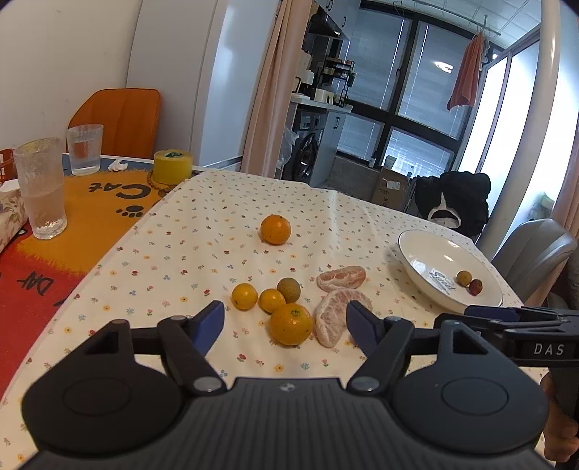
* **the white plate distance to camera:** 41.9 centimeters
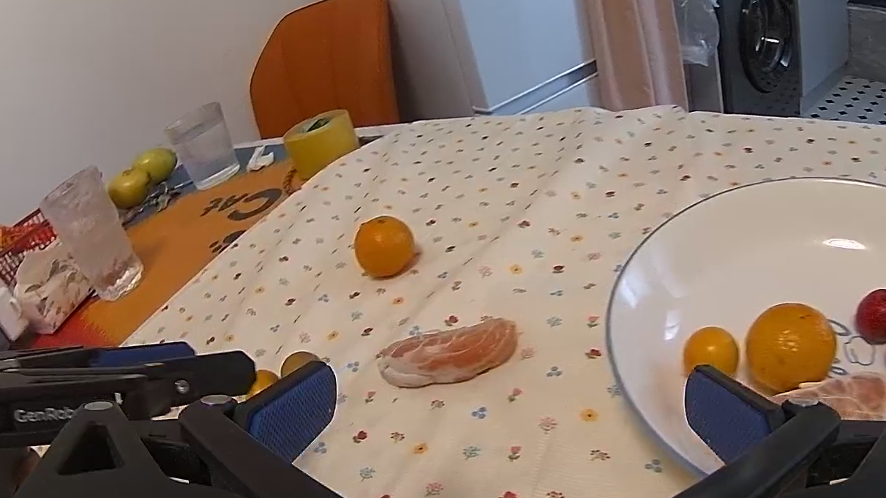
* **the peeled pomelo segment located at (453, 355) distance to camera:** 26.0 centimeters
